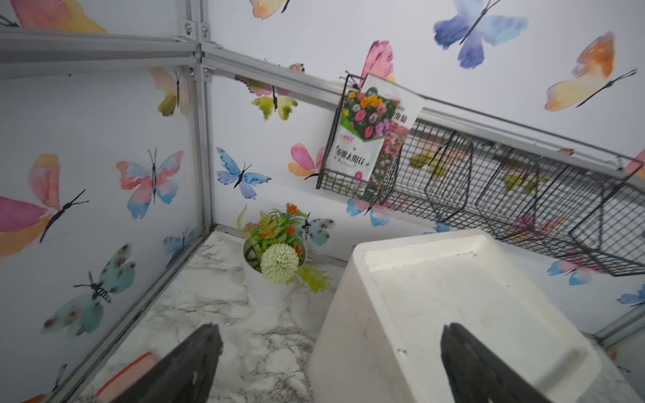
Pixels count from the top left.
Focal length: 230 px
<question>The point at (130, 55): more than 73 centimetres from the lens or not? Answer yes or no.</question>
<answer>no</answer>
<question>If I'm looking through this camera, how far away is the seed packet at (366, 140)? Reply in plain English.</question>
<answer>Somewhere near 36.9 centimetres.</answer>
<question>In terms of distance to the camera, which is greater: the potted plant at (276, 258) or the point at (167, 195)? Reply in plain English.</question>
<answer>The point at (167, 195) is further.</answer>
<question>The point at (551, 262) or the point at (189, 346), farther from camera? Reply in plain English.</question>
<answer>The point at (551, 262) is the farther one.</answer>
